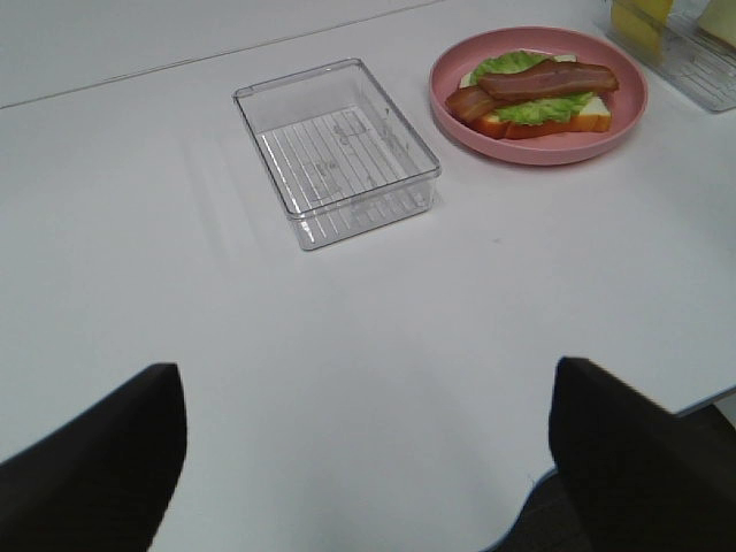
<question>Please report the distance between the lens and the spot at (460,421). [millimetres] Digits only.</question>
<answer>371</answer>
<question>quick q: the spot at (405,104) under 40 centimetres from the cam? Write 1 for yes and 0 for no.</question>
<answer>0</answer>
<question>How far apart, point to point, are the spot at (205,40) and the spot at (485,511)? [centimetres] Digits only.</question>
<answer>61.5</answer>
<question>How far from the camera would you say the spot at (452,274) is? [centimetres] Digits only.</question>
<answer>45.0</answer>
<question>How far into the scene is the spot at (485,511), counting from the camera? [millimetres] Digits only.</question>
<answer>335</answer>
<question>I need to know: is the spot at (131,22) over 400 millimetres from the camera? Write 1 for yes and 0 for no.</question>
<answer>1</answer>
